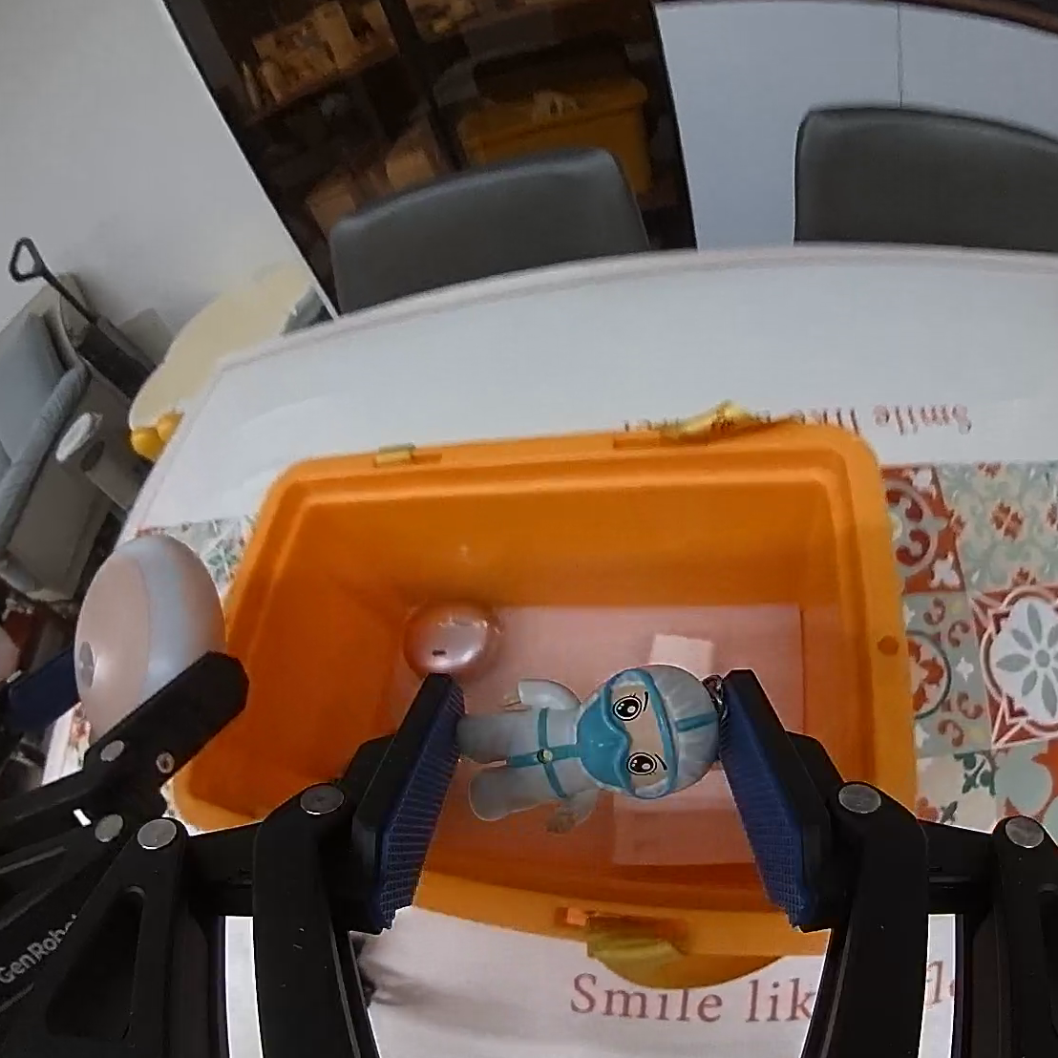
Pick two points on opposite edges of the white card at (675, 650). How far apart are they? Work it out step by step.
True size ≈ 3.4 cm
Opposite edges: (651, 645), (713, 660)
Apparent size = √((713 − 651)² + (660 − 645)²) = 64 px
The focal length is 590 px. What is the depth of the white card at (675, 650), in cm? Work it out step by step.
Depth = focal length × true size / apparent size = 590 × 3.4 / 64 = 31.3 cm
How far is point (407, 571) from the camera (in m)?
0.34
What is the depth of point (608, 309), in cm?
53.3
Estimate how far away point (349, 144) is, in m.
1.07
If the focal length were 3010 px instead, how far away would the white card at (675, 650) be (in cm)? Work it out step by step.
Depth = focal length × true size / apparent size = 3010 × 3.4 / 64 = 159.9 cm
